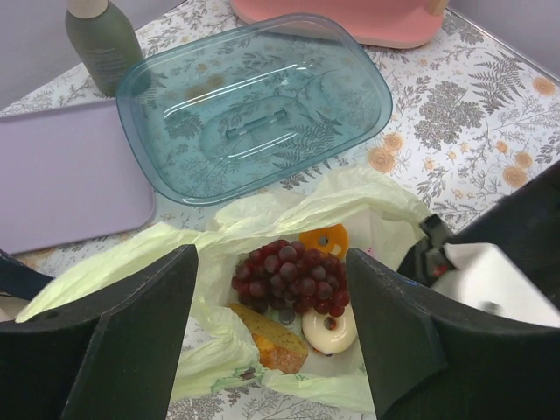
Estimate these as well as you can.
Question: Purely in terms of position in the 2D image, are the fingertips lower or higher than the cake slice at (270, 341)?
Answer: higher

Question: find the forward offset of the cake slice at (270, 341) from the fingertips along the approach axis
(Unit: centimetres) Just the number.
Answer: 4.9

